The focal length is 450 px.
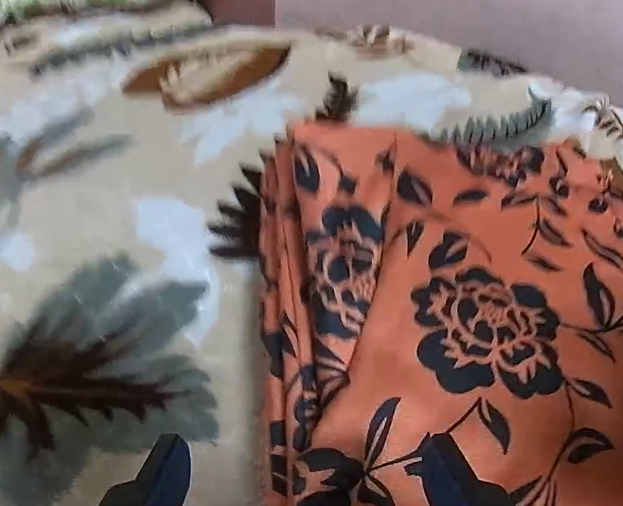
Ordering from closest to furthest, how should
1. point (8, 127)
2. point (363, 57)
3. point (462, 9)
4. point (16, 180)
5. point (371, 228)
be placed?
point (371, 228), point (16, 180), point (8, 127), point (363, 57), point (462, 9)

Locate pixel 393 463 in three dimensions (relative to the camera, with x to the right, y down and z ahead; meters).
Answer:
(0.030, 0.074, 0.145)

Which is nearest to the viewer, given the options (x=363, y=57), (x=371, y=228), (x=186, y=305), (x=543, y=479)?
(x=543, y=479)

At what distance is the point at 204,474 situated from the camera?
0.17m

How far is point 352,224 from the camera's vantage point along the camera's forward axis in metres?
0.20

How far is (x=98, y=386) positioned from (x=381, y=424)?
135 millimetres

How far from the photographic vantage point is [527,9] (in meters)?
0.48

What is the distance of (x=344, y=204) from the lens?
20.6 centimetres

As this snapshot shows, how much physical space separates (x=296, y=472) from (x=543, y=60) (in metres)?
0.60

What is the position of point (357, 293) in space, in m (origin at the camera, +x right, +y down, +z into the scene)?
(0.019, 0.017, 0.185)

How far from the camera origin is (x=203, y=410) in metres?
0.19

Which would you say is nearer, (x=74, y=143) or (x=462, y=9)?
(x=74, y=143)

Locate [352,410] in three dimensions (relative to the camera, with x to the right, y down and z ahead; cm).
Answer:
(1.5, 5.6, 15.3)

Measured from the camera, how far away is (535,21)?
18.97 inches

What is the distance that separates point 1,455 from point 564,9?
0.72 m

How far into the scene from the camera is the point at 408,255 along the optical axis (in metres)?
0.20

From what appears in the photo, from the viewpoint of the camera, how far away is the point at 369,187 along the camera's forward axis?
21.7 cm

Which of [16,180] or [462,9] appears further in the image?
[462,9]

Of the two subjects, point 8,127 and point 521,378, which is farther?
point 8,127

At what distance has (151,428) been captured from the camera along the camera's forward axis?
182mm

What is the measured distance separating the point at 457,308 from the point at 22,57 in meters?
0.48

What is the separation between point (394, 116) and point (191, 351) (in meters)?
0.26

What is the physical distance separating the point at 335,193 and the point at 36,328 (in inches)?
6.67
